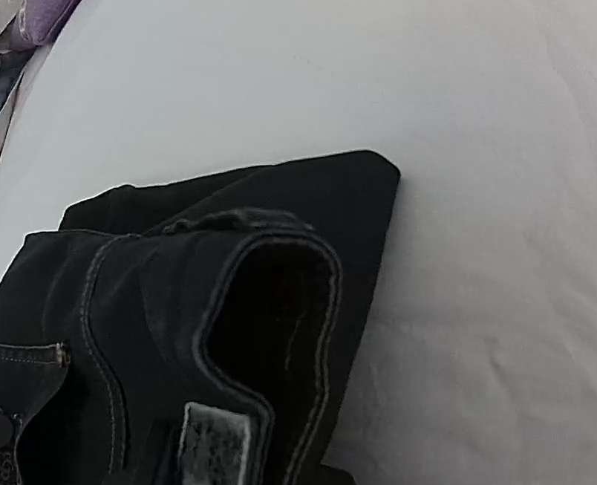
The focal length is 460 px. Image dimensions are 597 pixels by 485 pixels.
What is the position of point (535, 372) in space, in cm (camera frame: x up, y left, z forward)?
(-3.5, -7.2, 11.8)

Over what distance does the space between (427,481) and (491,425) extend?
0.086 feet

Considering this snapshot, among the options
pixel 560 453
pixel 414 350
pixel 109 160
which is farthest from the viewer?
pixel 109 160

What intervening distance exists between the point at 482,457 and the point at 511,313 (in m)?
0.044

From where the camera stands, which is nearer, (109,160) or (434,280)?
(434,280)

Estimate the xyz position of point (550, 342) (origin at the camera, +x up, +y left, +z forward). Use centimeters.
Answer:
(-2.6, -7.6, 11.9)

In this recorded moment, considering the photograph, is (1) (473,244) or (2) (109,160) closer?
(1) (473,244)

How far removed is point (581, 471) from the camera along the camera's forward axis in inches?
3.86

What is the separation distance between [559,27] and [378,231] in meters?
0.122

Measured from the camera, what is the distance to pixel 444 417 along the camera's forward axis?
0.129 m

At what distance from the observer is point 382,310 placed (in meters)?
0.158

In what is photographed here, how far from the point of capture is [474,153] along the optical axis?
160 mm

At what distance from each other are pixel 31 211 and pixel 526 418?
1.713 feet

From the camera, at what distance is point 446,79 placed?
0.589ft

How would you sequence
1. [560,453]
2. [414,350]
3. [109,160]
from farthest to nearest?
[109,160], [414,350], [560,453]

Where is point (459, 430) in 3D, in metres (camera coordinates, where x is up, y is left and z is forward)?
(-0.054, -0.051, 0.125)

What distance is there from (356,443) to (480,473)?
1.75 inches

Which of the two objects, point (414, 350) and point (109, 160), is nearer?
point (414, 350)

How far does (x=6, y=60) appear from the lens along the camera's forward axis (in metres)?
0.996

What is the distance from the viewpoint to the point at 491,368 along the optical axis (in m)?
0.127

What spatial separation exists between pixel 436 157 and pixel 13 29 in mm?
1297

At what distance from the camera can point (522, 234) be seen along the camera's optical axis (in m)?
0.138

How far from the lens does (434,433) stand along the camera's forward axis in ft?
0.423
